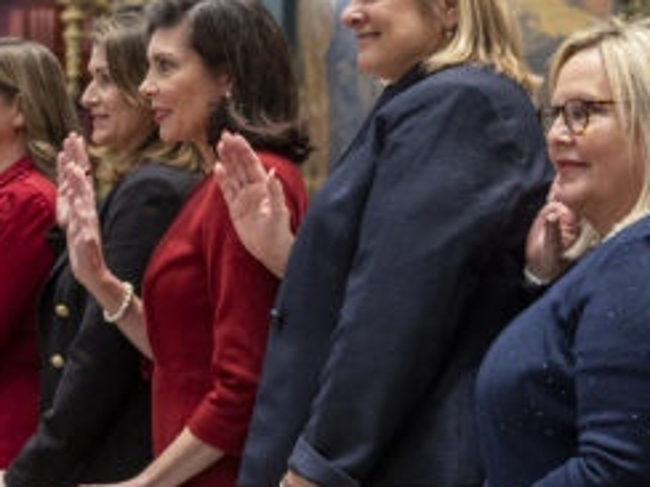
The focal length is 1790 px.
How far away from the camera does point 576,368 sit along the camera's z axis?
213 centimetres

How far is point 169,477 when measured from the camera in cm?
303

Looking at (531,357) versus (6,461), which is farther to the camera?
(6,461)

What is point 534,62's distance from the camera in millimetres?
8527

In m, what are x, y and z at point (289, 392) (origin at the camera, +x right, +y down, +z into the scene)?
(-0.05, 0.23, 2.74)

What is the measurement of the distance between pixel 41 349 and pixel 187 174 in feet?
1.84

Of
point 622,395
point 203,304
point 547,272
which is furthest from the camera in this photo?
point 203,304

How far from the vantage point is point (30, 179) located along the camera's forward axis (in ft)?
12.7

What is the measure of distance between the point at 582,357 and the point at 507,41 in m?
0.79

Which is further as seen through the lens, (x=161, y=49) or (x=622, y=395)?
(x=161, y=49)

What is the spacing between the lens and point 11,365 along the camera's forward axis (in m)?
3.82

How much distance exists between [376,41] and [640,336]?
841 mm

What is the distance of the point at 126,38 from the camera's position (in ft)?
11.6

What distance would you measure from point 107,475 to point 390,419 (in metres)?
1.07

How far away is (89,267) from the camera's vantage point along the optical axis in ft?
10.5

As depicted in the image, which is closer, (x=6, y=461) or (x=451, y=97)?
(x=451, y=97)

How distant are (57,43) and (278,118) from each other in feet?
27.0

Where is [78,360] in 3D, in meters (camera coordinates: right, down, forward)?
(-0.45, 0.22, 3.38)

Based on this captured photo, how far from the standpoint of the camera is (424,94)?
8.65 ft

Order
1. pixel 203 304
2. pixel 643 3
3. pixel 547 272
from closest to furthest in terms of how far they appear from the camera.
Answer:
pixel 547 272 < pixel 203 304 < pixel 643 3

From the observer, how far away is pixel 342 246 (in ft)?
8.81

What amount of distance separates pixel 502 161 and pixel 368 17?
1.08ft

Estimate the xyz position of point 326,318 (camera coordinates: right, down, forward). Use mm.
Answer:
(3, 112, 2705)
